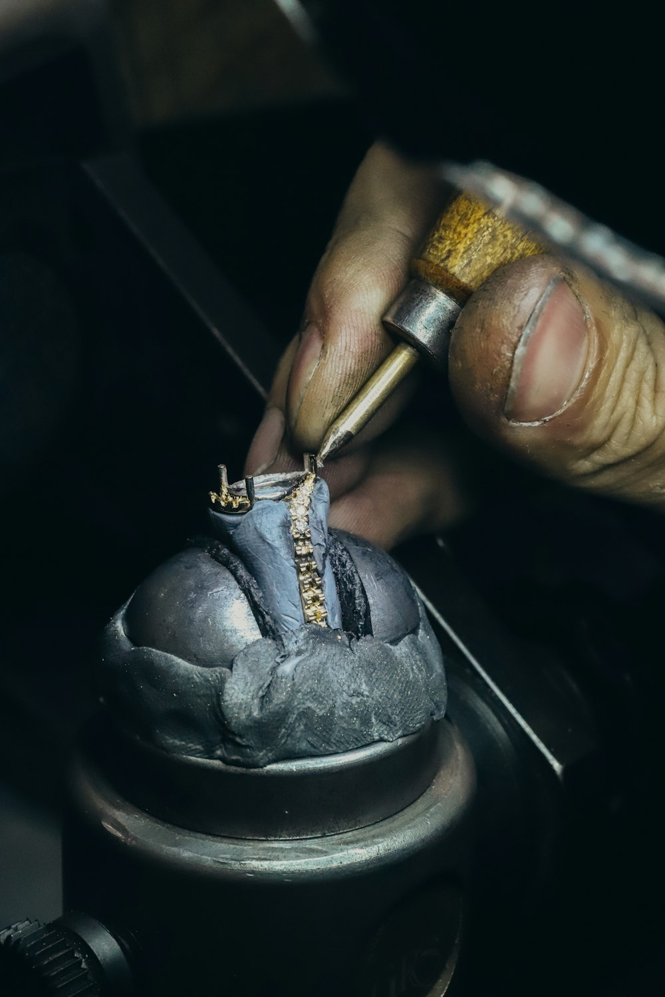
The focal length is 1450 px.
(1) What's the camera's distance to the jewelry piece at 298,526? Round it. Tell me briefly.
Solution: About 0.18 meters from the camera.
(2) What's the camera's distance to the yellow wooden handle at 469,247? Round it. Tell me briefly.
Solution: About 0.19 meters from the camera.
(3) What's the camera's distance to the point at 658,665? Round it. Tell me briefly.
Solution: About 0.25 meters from the camera.
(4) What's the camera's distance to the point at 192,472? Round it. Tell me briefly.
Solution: About 0.27 meters from the camera.
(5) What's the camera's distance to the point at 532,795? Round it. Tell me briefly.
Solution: About 0.22 meters from the camera.
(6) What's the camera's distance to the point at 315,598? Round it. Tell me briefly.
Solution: About 0.18 meters from the camera.
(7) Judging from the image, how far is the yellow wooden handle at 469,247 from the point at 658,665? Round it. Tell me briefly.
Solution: Roughly 0.09 meters in a straight line.
